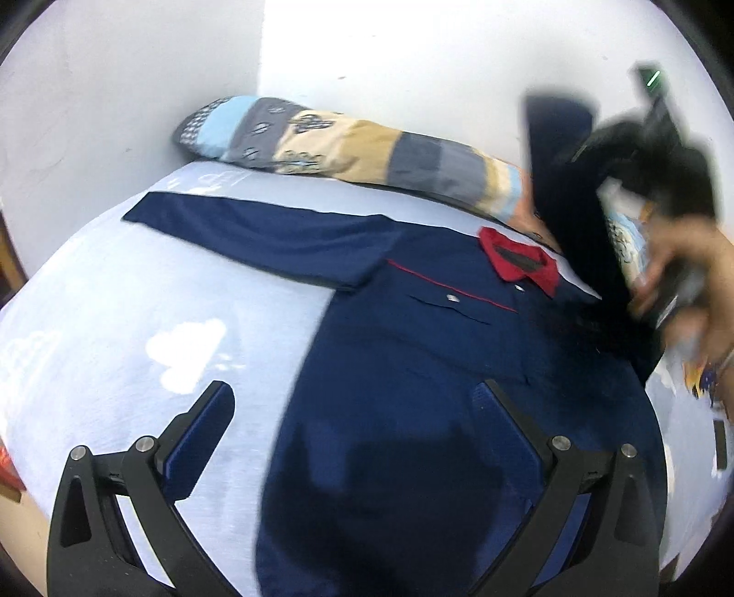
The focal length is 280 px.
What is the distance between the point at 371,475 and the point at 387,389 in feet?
0.261

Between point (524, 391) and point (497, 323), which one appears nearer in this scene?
point (524, 391)

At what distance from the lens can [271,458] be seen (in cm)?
17.8

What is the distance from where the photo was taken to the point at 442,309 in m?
0.326

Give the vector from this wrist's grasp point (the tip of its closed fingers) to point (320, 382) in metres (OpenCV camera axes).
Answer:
(-0.029, 0.032, 0.100)

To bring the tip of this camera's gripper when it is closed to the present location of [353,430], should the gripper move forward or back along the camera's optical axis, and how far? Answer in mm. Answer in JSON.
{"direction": "forward", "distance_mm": 71}

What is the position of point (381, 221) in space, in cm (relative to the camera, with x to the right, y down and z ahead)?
(4.6, -14.3, 48.7)

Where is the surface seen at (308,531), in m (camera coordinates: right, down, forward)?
(-0.031, 0.153, 0.143)

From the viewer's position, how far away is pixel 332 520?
0.496ft

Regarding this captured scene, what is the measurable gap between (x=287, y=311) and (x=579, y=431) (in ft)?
1.223

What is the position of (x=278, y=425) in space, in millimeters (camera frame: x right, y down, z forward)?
(-59, 94, 199)

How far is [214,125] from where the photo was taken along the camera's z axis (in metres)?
0.553

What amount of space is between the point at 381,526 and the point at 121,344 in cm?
30.6

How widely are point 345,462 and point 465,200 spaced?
1.949 ft

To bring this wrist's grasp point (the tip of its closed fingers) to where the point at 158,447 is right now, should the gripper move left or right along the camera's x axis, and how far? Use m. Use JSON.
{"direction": "left", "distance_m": 0.057}

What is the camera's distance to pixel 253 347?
0.880 ft

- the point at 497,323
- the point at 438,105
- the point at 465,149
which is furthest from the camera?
the point at 438,105

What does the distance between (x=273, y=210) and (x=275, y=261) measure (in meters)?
0.159

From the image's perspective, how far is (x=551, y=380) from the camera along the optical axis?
0.277 m

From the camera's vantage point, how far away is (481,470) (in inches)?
7.56

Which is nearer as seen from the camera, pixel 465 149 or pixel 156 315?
pixel 156 315

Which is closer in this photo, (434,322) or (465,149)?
(434,322)

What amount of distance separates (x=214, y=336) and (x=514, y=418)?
0.904 ft

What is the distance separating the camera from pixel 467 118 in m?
0.852

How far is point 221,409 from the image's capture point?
0.093 m

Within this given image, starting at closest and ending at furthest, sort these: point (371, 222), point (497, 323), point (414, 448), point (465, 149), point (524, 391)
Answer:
point (414, 448) → point (524, 391) → point (497, 323) → point (371, 222) → point (465, 149)

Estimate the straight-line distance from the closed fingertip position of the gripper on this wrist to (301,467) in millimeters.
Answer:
101
